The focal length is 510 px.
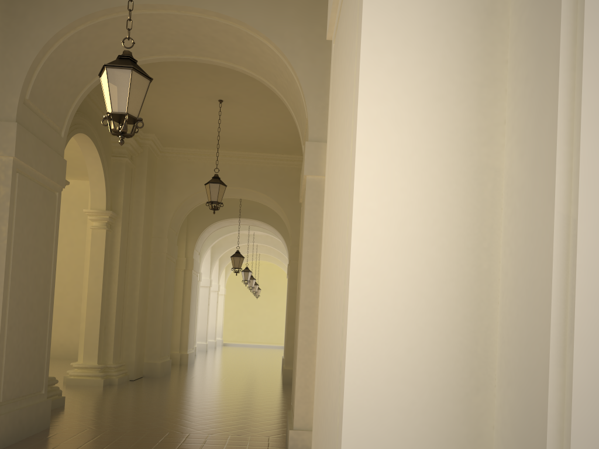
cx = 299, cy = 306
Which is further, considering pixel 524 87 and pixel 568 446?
pixel 524 87

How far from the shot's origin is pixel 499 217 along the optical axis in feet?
6.16

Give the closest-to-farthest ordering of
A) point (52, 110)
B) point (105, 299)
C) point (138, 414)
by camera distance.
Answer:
point (52, 110)
point (138, 414)
point (105, 299)

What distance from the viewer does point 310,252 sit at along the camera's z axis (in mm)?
6370

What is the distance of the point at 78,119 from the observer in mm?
10715

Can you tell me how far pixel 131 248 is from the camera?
13734mm

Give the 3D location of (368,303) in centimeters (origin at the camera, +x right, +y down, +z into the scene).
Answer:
(25, -1, 185)

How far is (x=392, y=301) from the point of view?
1850mm

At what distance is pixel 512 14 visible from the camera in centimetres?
188

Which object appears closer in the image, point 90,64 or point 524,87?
point 524,87

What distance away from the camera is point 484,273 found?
73.5 inches

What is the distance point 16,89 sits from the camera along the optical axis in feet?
20.7

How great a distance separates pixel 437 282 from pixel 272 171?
1372 cm

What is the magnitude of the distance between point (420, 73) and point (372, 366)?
3.57ft

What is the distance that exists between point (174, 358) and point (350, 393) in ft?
58.7

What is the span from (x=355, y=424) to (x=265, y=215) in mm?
18088

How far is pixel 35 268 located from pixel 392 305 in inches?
256

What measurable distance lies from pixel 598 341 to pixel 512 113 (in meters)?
0.88

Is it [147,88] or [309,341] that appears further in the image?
[309,341]

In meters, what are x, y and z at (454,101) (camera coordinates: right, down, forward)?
(0.57, -0.75, 1.89)

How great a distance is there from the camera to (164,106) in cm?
1186

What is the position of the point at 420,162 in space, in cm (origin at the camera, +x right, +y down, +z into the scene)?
(44, -52, 187)

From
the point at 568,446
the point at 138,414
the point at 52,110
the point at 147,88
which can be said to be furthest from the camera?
the point at 138,414
